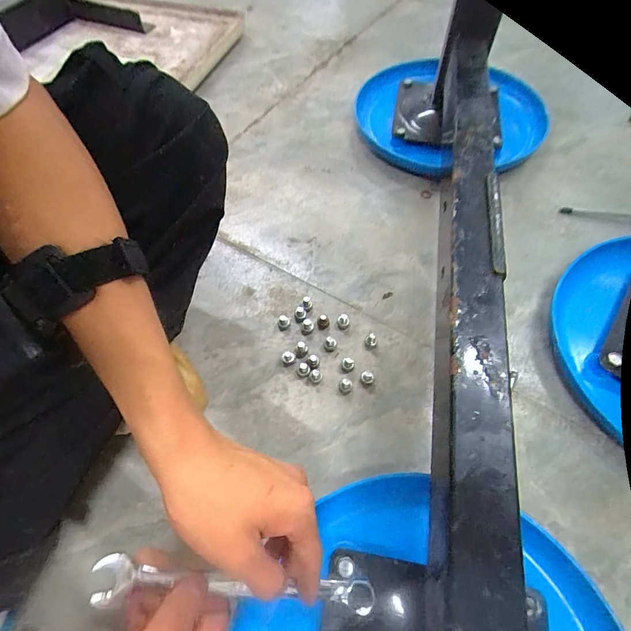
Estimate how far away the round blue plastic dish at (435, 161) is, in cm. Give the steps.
Endpoints: (354, 117), (549, 118)
True span ~ 31.2 cm
Apparent span = sqrt((549 - 354)**2 + (118 - 117)**2) = 195 px
Focal length ~ 370 px
Distance = focal length * true span / apparent span = 370 * 31.2 / 195 = 59.2 cm
